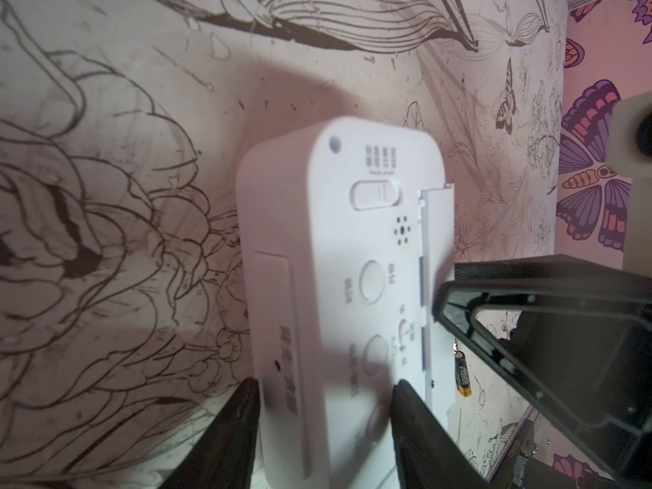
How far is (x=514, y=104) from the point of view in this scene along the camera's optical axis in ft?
1.089

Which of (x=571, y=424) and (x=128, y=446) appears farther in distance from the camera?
(x=571, y=424)

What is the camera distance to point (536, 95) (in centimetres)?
40.9

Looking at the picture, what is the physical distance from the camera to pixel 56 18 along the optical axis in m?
0.068

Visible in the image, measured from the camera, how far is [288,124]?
116 millimetres

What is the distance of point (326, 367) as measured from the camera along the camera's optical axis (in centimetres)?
7.4

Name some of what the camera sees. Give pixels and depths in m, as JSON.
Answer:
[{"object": "alarm", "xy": [329, 262], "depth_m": 0.072}, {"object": "battery cover", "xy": [439, 236], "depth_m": 0.111}]

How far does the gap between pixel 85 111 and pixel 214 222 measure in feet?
0.144

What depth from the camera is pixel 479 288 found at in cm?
10.7

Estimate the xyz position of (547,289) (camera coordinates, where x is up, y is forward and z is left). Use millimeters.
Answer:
(-16, 104, -84)

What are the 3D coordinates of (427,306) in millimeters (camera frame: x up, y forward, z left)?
(-23, 110, -40)

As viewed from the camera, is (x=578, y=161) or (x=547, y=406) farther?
(x=578, y=161)

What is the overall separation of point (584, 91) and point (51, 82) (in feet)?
2.675

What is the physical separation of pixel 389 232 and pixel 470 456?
12.71 inches

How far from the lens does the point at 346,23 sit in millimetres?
136

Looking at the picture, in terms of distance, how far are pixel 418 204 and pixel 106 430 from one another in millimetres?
119

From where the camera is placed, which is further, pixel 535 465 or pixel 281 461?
pixel 535 465

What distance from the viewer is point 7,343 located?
0.218 ft
